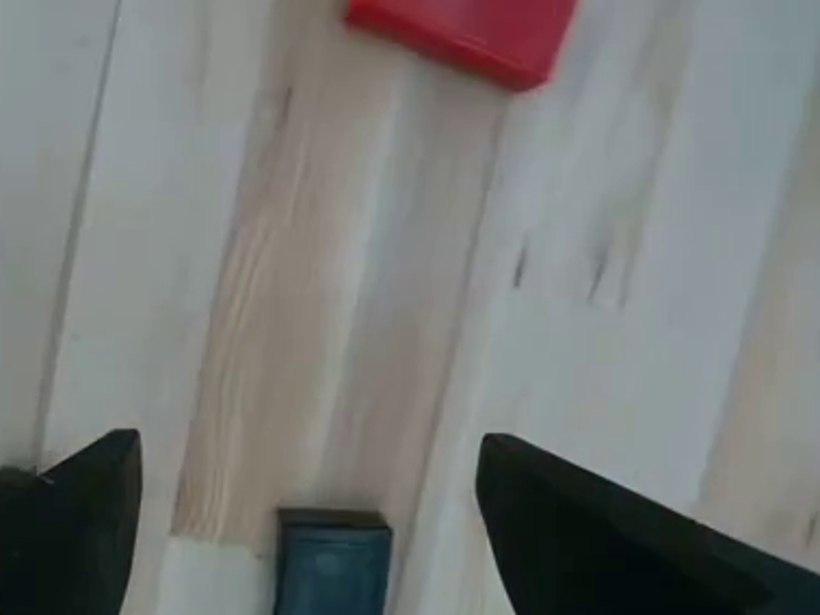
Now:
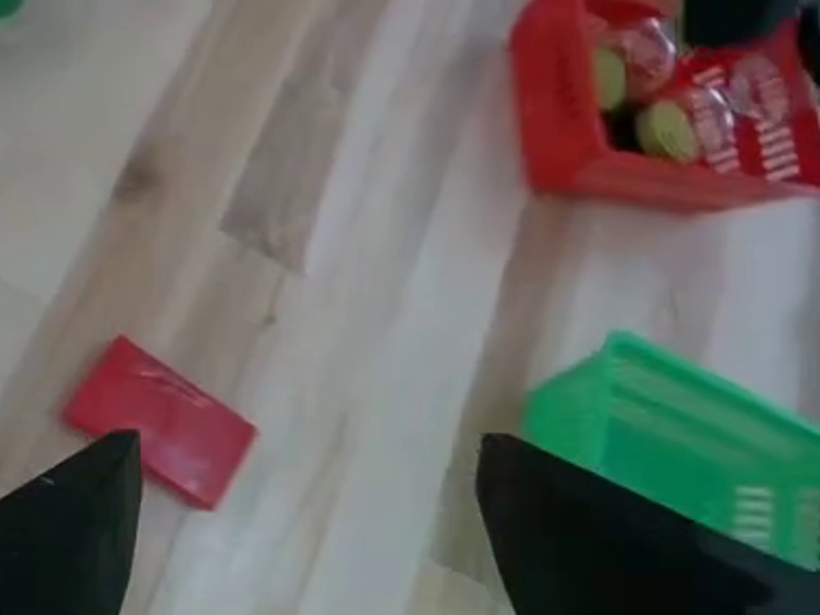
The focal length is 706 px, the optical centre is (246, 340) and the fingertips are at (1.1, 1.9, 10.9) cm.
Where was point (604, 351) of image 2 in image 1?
out of view
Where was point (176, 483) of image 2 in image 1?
[494, 60]
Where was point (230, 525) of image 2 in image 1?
[561, 106]
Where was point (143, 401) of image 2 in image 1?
out of view
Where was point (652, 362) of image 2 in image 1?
out of view
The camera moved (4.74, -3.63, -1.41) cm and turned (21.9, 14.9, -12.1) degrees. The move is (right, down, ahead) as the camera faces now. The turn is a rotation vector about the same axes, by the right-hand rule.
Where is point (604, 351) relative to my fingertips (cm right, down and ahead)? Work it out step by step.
Same point in image 1: out of view, so can't triangulate
Depth ≈ 26.7 cm
Right of the camera ≈ 13.7 cm
Down from the camera ≈ 0.4 cm
From the fingertips = (right, down, depth) - fingertips = (13.7, 0.4, 26.7) - (1.1, 1.9, 10.9) = (12.6, -1.5, 15.8) cm
Between the fingers? no
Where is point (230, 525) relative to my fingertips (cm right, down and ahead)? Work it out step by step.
Same point in image 1: (561, 106)
Lens distortion: small
With the camera's turn undone = (561, 106) rotated by (-21.9, -14.9, 12.1) degrees = (362, 435)
Parallax in x = 362 - 230 = 132 px
Pixels from centre = 362 - 246 = 116 px
Depth = (focal length · move right - pixels from centre · move ahead) / parallax = (706 · 4.74 - 116 · (-1.41)) / 132 = (3346.44 - (-163.56)) / 132 = 3510 / 132 = 26.6 cm
Right of the camera = (x - centre x) · depth / focal length = (230 - 246) · 26.6 / 706 = -0.6 cm
Down from the camera = (y - centre y) · depth / focal length = (525 - 340) · 26.6 / 706 = 7.0 cm
From the fingertips = (right, down, depth) - fingertips = (-0.6, 7.0, 26.6) - (1.1, 1.9, 10.9) = (-1.7, 5.1, 15.7) cm
Between the fingers? no
